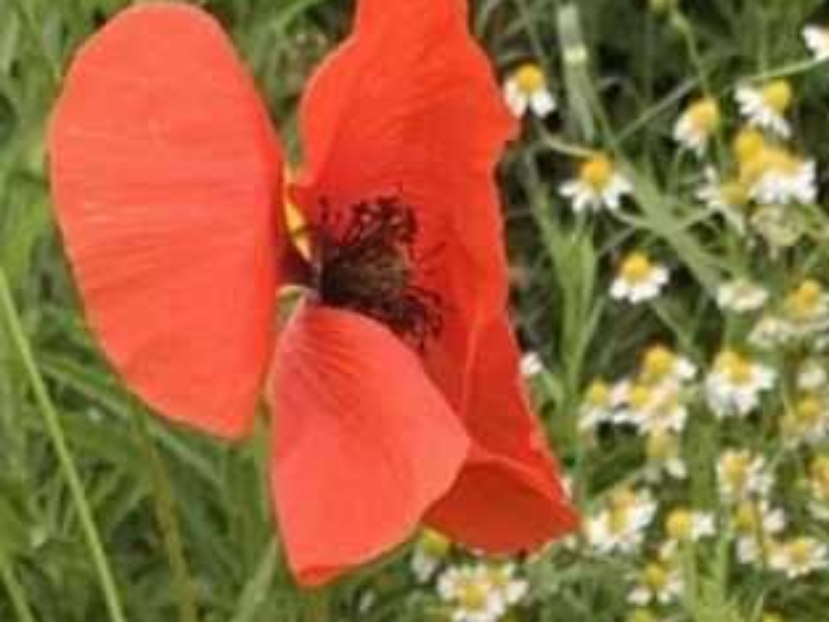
(1) I'd like the real length of the poppy petal at x=170, y=213, please. Give it in mm. A rough figure will do.
Solution: 60 millimetres.
